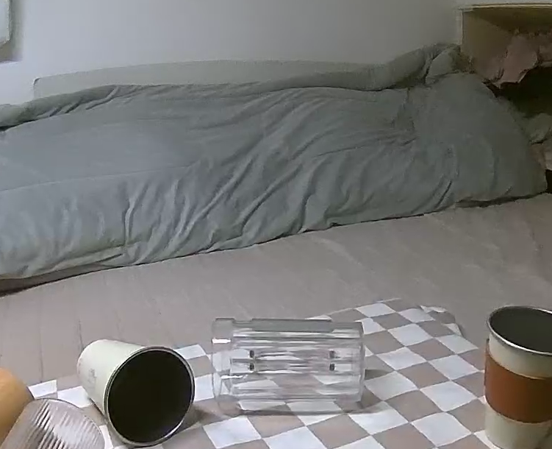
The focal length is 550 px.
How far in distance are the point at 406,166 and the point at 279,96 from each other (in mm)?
387

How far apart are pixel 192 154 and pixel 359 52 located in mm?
768

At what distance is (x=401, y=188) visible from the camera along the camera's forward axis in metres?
1.36

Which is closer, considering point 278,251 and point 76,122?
point 278,251

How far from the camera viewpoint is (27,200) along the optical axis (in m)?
1.03

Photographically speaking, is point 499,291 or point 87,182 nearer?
point 499,291

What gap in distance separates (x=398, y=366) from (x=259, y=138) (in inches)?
35.67

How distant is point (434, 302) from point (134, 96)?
0.93m

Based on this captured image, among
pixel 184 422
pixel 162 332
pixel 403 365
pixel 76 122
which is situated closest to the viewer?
pixel 184 422

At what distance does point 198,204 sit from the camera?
1173 mm

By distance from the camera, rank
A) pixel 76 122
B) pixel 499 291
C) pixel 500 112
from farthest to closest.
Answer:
pixel 500 112 > pixel 76 122 > pixel 499 291

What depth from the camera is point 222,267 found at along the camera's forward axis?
3.522 ft

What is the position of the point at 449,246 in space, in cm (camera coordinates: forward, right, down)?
(115.1, 37.1, 3.8)

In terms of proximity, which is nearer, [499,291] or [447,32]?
[499,291]

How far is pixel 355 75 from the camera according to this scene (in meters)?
1.65

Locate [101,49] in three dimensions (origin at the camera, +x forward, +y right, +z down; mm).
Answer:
(1391, -458, -492)

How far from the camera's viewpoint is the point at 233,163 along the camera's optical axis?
1262mm

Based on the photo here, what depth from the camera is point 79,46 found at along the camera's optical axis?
4.468 feet

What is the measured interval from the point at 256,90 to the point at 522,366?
1.24 meters

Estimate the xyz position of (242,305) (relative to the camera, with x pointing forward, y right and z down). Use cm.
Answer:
(89.3, -5.4, 13.1)

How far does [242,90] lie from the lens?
148.1cm

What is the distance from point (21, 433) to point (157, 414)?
5.20 inches

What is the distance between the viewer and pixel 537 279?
3.161ft
